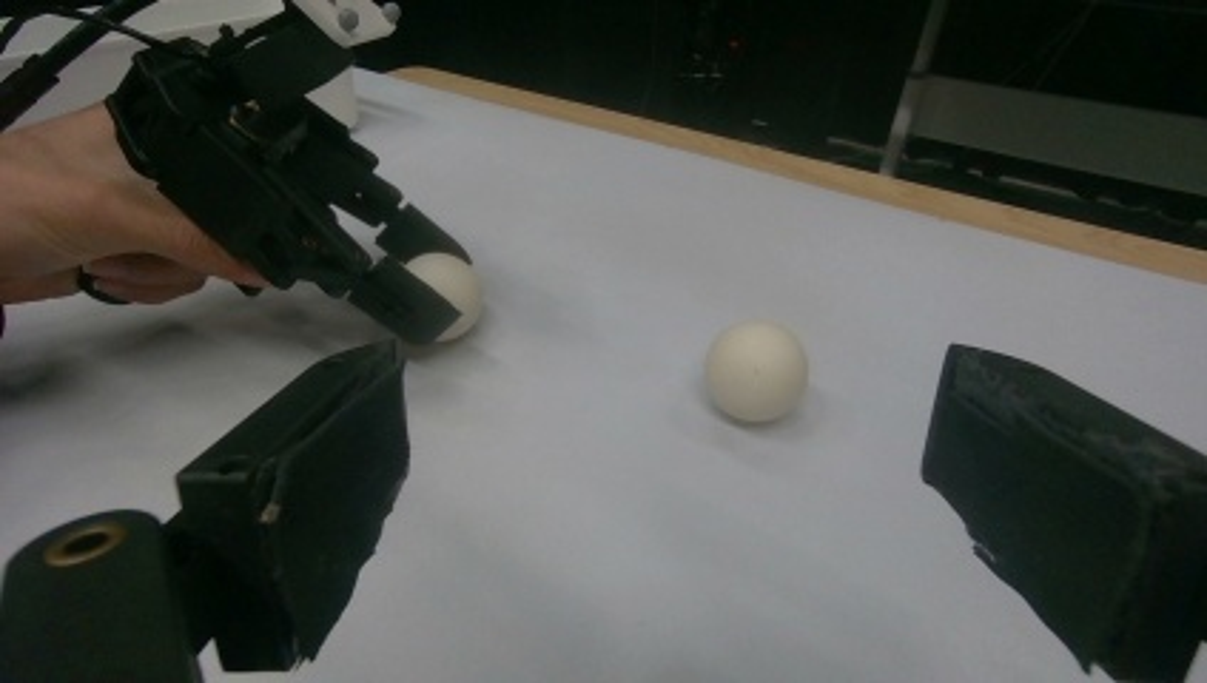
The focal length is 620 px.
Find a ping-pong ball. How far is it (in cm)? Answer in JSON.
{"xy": [755, 362], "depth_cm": 23.0}
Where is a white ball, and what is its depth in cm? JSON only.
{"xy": [445, 274], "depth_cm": 27.0}
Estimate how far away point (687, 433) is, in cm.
24.6
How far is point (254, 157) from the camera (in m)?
0.212
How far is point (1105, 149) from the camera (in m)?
1.421
